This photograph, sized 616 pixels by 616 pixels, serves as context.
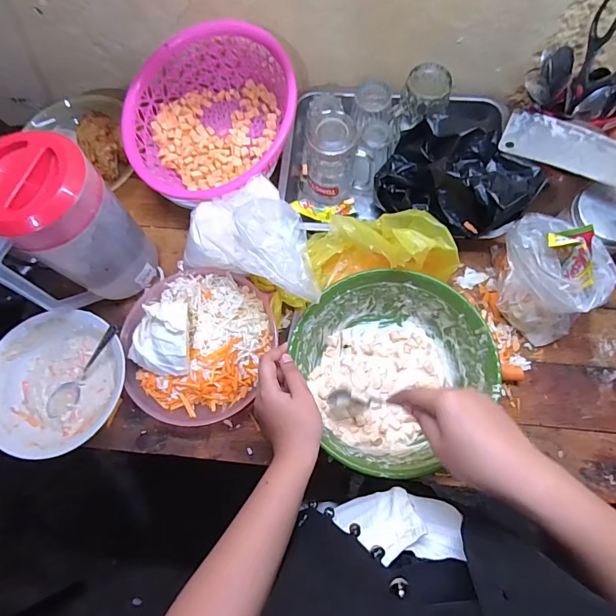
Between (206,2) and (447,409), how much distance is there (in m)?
0.635

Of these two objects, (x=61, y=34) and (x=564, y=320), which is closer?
(x=564, y=320)

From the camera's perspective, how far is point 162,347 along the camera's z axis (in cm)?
52.9

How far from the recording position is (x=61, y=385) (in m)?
0.568

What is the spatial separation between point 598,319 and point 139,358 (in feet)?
2.092

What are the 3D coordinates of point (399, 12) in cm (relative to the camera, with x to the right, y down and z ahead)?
(12.5, -40.3, 56.2)

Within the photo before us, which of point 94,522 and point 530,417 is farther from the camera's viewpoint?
point 94,522

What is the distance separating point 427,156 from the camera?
58.4 centimetres

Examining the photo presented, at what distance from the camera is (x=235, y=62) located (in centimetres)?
64.7

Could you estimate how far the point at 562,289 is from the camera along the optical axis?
47.9 cm

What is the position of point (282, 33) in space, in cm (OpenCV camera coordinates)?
(-3.9, -41.5, 62.2)

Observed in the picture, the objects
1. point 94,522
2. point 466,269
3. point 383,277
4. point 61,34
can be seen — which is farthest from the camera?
point 94,522

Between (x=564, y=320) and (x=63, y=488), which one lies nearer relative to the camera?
(x=564, y=320)

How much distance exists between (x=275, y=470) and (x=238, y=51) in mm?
605

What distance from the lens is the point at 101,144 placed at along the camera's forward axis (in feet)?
2.291

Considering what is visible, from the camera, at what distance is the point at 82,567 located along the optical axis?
1.182 m

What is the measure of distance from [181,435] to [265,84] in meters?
0.542

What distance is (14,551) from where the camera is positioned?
3.804 ft

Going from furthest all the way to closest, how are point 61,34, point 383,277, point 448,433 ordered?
point 61,34 > point 383,277 > point 448,433

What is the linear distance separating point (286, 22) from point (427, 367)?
532 millimetres

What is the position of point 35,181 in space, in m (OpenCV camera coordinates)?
(-0.279, -0.130, 0.422)

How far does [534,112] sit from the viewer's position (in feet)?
1.786
